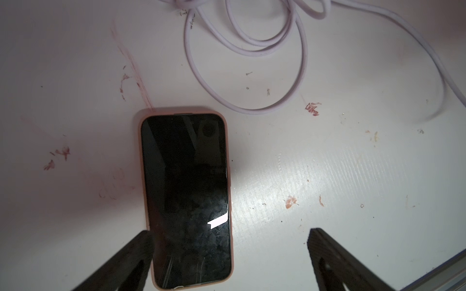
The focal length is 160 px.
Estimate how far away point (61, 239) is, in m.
0.14
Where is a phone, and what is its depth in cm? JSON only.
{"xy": [183, 141], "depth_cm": 14.3}
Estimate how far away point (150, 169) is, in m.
0.14
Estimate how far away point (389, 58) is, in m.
0.18
